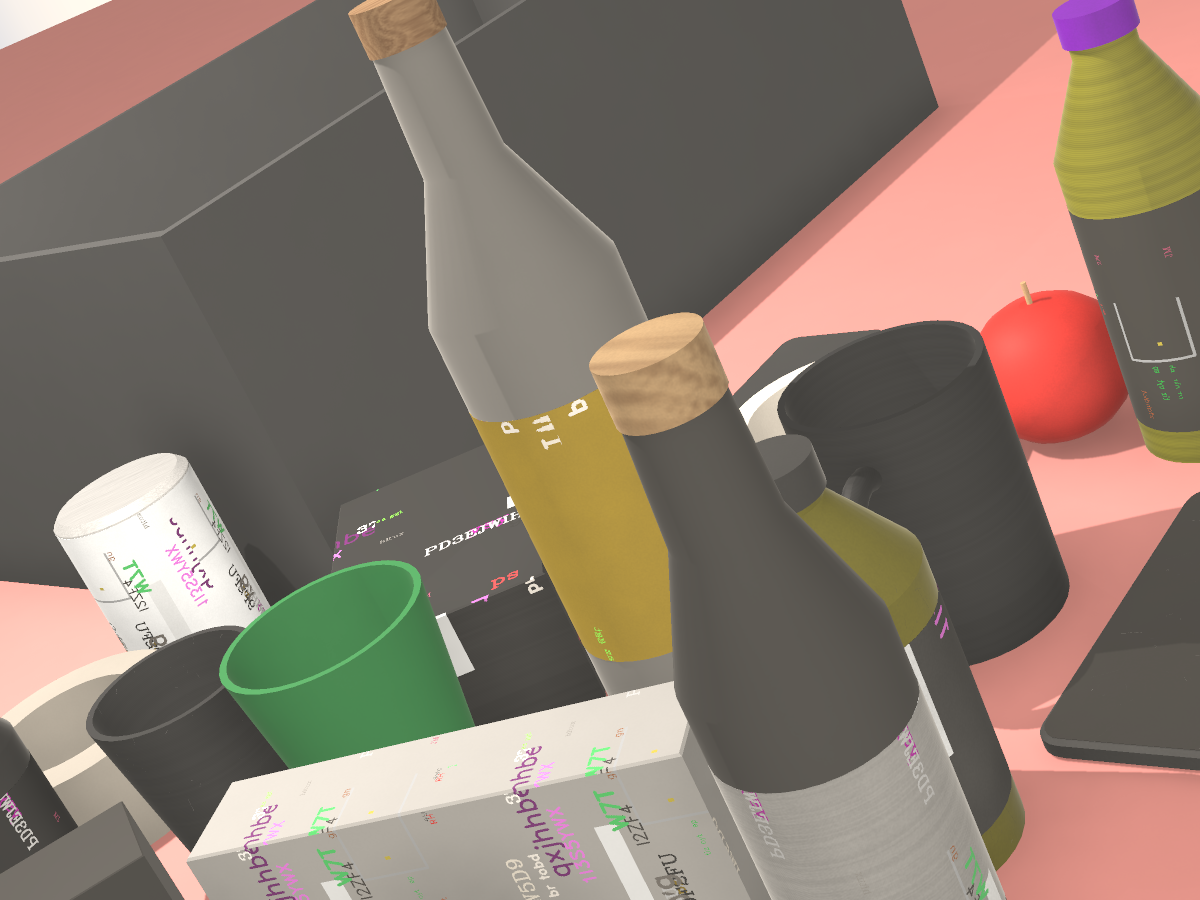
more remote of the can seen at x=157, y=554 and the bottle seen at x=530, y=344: the can
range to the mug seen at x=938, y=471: 66 centimetres
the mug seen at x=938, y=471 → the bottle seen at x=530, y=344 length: 15 centimetres
